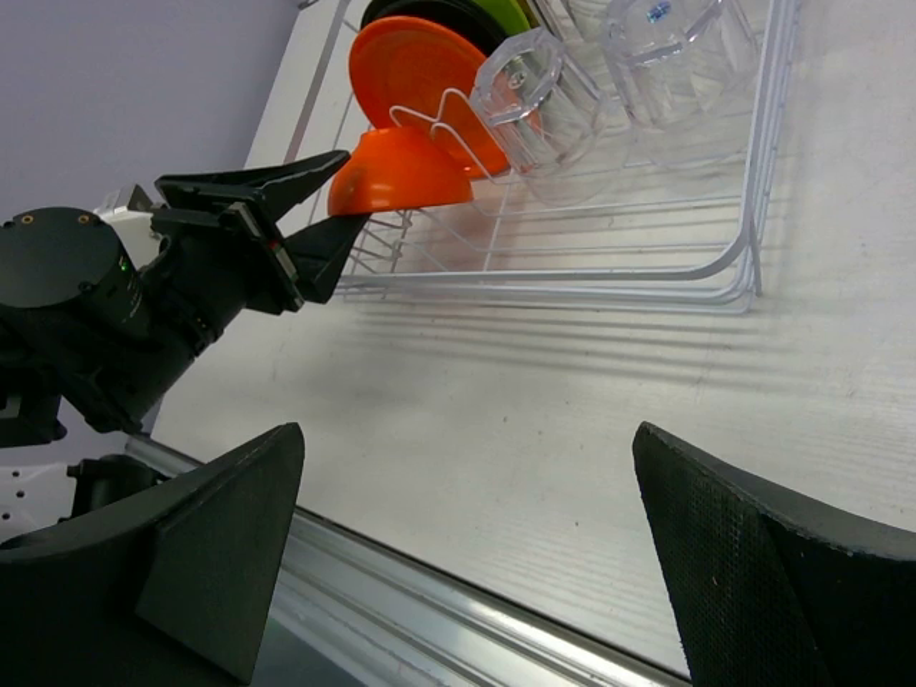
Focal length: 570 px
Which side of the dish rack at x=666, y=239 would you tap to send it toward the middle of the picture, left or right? right
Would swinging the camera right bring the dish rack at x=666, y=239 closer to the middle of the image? yes
